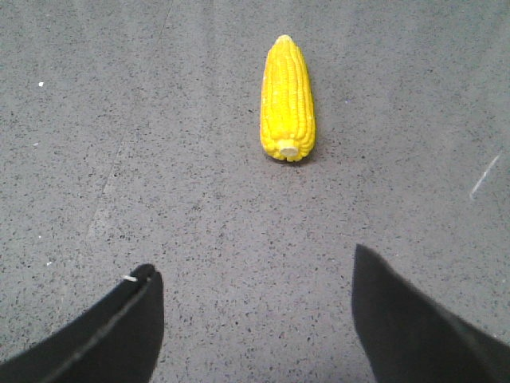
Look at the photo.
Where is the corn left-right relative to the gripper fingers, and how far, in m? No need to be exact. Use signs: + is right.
0.03
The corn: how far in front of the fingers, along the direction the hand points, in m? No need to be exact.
0.25
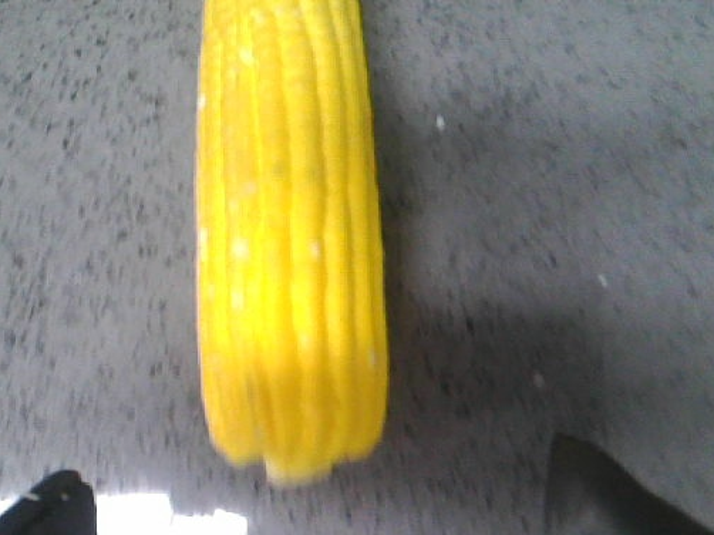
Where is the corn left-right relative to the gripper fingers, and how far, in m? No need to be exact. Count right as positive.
-0.01
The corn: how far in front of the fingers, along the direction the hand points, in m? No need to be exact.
0.07
